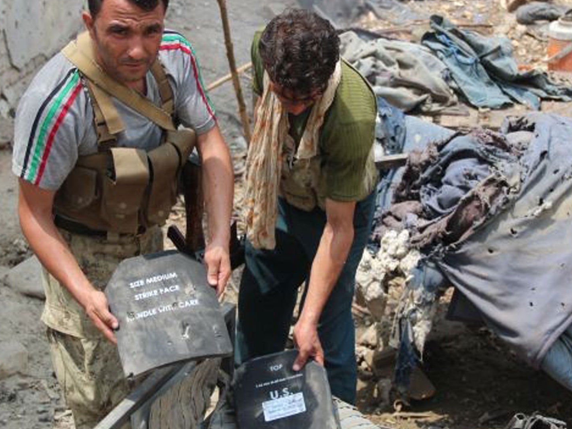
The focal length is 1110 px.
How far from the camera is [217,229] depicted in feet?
10.9

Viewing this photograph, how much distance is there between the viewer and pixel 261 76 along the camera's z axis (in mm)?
3705

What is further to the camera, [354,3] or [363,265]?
[354,3]

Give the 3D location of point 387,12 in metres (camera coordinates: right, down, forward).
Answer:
(0.92, -1.85, 10.11)

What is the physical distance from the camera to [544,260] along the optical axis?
14.3ft

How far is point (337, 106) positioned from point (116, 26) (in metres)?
0.75

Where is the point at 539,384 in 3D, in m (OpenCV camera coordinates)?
(1.19, 0.80, 5.21)

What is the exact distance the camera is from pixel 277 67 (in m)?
3.17

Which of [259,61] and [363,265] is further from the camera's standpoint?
[363,265]

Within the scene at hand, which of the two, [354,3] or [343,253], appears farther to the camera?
[354,3]

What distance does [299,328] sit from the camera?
11.2 ft

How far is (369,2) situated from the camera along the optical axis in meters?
10.1

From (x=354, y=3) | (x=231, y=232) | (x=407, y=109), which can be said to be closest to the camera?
(x=231, y=232)

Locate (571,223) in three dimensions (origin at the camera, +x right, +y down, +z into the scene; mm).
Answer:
(1130, 36, 4376)

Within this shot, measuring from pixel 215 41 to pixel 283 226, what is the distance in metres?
5.30

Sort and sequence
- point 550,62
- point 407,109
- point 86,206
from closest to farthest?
point 86,206, point 407,109, point 550,62

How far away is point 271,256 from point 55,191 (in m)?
1.09

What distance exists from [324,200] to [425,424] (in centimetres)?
163

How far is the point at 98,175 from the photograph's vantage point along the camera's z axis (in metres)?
3.14

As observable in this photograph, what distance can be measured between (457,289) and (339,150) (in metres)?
1.39

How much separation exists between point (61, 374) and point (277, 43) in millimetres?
1231

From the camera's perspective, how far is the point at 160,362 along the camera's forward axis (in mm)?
2912

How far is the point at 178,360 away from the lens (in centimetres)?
292
